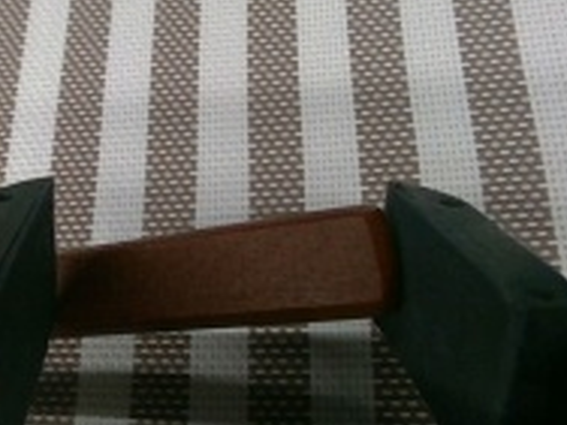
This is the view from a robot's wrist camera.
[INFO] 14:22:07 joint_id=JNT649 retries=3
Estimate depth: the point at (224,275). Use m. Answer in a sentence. The point at (224,275) appears at a camera distance of 0.092m.
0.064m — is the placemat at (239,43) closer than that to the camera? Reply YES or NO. NO
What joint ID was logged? The logged joint ID is JNT649.
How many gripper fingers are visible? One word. Two
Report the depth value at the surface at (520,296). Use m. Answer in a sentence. The distance between the lens and the surface at (520,296) is 0.072m.
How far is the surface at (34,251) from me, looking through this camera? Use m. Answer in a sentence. The surface at (34,251) sits 0.084m from the camera.
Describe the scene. A smooth reddish-brown piece, apparently wood, lies between two dark gripper fingers. Beneath it is a woven fabric with white and brown stripes. The lower part of the picture is in shadow.
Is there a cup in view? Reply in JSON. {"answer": "no"}
